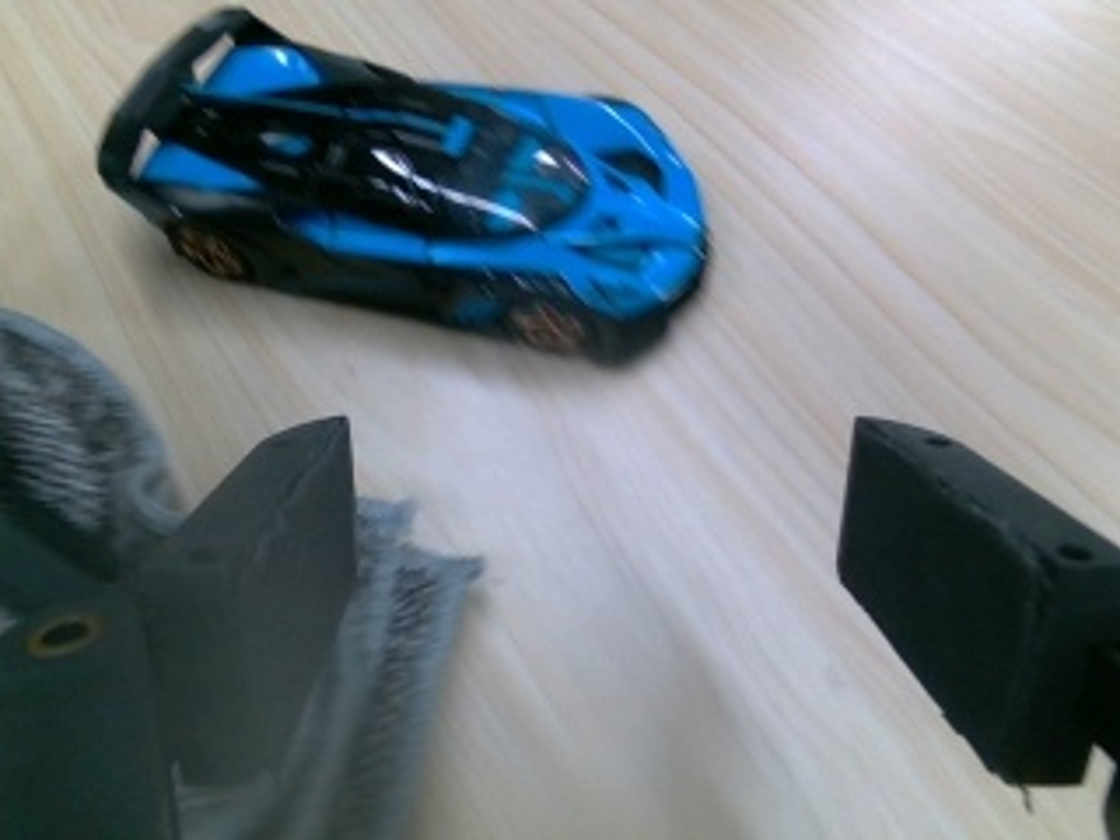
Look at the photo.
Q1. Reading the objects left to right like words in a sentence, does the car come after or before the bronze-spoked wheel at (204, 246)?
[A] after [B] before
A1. A

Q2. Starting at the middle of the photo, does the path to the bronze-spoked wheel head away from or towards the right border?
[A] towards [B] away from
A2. B

